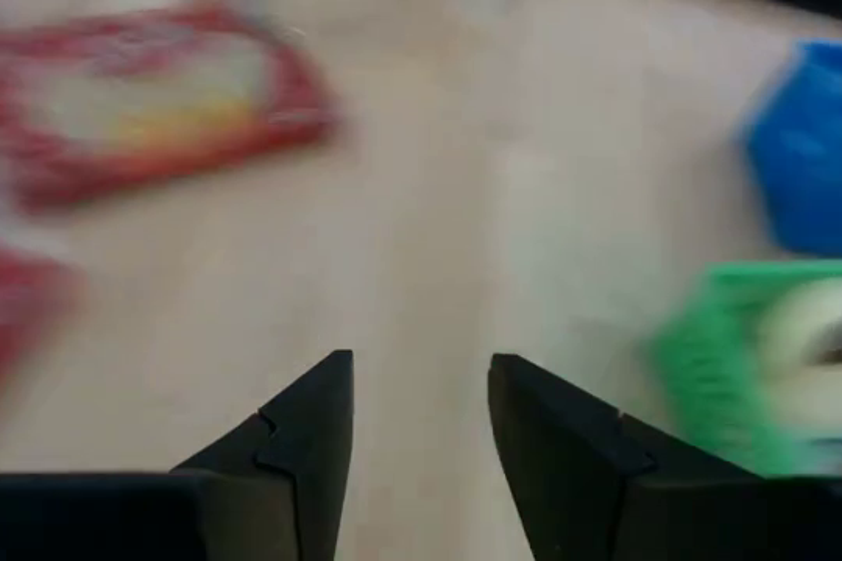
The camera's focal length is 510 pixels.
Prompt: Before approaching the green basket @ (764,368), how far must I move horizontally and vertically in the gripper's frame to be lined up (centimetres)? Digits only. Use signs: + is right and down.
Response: 13.9, 4.1

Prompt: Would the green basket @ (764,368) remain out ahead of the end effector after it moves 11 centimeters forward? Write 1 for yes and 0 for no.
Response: 0

